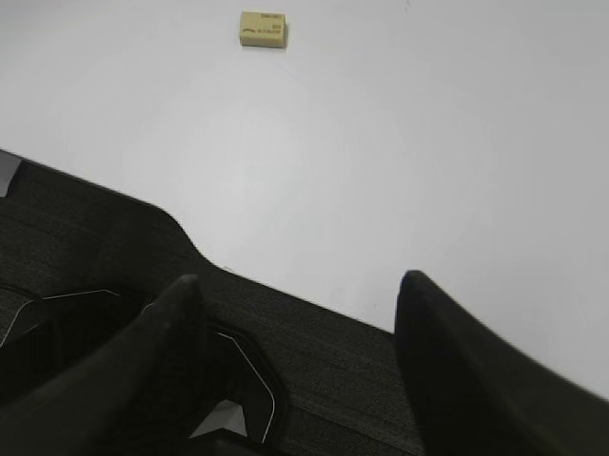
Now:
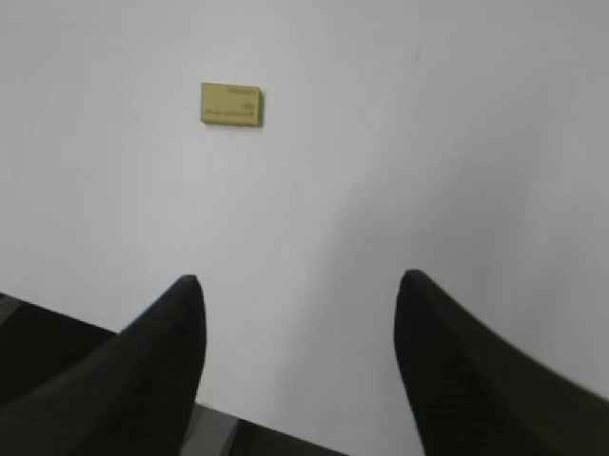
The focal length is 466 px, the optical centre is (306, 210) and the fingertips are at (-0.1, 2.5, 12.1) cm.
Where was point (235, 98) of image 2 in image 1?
[266, 21]
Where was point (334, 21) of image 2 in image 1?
out of view
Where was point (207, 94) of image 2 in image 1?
[246, 18]
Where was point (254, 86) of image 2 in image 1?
[281, 14]
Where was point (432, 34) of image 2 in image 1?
out of view
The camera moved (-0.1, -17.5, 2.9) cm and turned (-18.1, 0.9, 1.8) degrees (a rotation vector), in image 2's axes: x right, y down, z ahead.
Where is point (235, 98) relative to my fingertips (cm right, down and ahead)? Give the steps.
In image 1: (266, 21)
Lens distortion: small
With the camera's turn undone = (266, 21) rotated by (18.1, -0.9, -1.8) degrees = (239, -182)
Disparity in y = -182 - 98 = -280 px
Pixels from centre = -182 - 210 = -392 px
Depth = (focal length * move down - pixels from centre * move ahead) / disparity = (466 * (-17.5) - (-392) * 2.9) / (-280) = (-8155 - (-1136.8)) / (-280) = -7018.2 / (-280) = 25.1 cm
Right of the camera = (x - centre x) * depth / focal length = (235 - 306) * 25.1 / 466 = -3.8 cm
Down from the camera = (y - centre y) * depth / focal length = (98 - 210) * 25.1 / 466 = -6.0 cm
From the fingertips = (right, down, depth) - fingertips = (-3.8, -6.0, 25.1) - (-0.1, 2.5, 12.1) = (-3.7, -8.5, 13.0) cm
If I closed now, would that point be between the fingertips? no
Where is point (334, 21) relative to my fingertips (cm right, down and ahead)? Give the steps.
In image 1: out of view, so can't triangulate
Estimated depth ~ 26.1 cm
Right of the camera = (x - centre x) * depth / focal length = (334 - 306) * 26.1 / 466 = 1.6 cm
Down from the camera = (y - centre y) * depth / focal length = (21 - 210) * 26.1 / 466 = -10.6 cm
From the fingertips = (right, down, depth) - fingertips = (1.6, -10.6, 26.1) - (-0.1, 2.5, 12.1) = (1.7, -13.1, 14.0) cm
If I closed now, would that point be between the fingertips? no
